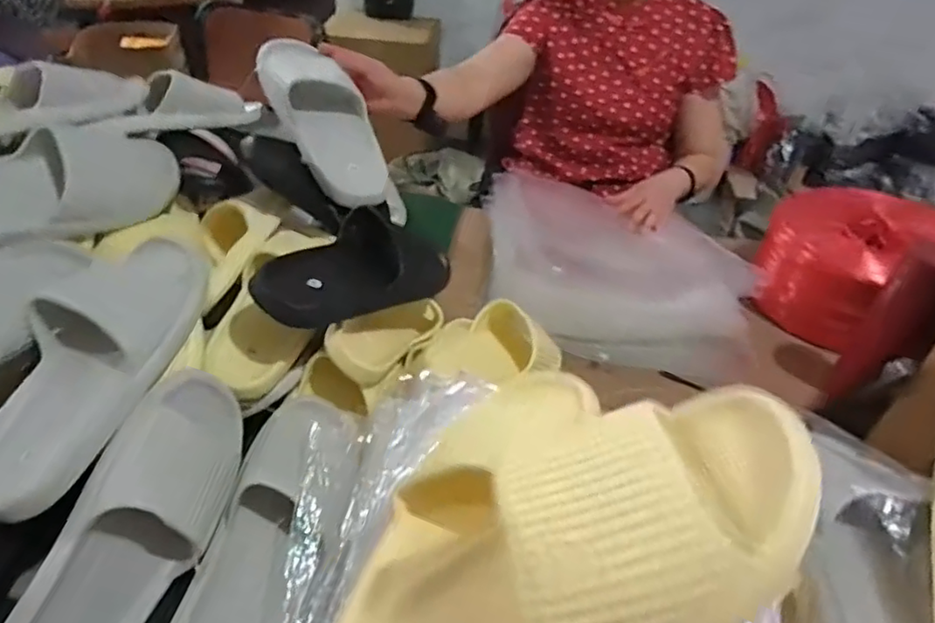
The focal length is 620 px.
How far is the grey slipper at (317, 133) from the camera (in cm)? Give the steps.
Edges: (274, 39), (377, 205)
Physical span across the line of sight ~ 25.1 cm
Apparent span = sqrt((377 - 274)**2 + (205 - 39)**2) = 195 px
Depth = focal length * physical span / apparent span = 620 * 25.1 / 195 = 79.8 cm
